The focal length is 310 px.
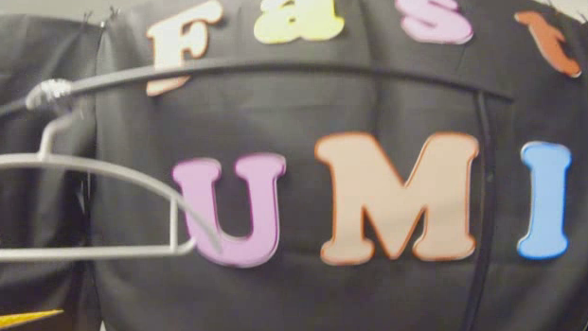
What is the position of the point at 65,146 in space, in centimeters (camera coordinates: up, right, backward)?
(11.6, -66.6, -72.6)

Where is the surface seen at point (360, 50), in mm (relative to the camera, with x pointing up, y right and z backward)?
(312, 157, -653)

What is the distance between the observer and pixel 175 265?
26.76 inches

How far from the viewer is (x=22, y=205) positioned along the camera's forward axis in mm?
560

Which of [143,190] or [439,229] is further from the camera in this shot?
[143,190]

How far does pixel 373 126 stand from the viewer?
0.627m

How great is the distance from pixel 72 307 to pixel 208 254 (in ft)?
1.546

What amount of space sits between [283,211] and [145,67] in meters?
0.657

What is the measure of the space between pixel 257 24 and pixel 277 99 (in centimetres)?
27.4

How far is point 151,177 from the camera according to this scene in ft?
2.422

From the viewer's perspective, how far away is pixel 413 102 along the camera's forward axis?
61.0cm

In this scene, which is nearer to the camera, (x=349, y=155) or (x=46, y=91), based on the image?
(x=46, y=91)

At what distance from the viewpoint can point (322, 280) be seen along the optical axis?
0.608m

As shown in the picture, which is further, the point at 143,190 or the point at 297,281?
the point at 143,190

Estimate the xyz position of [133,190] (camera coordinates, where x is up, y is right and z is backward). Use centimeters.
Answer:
(-6.0, -43.9, -75.5)

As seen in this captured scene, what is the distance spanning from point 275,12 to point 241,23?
0.309ft

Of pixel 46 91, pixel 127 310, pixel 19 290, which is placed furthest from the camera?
pixel 127 310

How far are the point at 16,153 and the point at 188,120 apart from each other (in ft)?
1.558

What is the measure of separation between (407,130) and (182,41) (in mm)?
677

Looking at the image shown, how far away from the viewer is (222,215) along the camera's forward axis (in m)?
0.682

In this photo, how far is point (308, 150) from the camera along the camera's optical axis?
65.7 centimetres

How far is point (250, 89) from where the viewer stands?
71.3 centimetres

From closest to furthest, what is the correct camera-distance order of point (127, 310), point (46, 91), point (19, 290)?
1. point (46, 91)
2. point (19, 290)
3. point (127, 310)
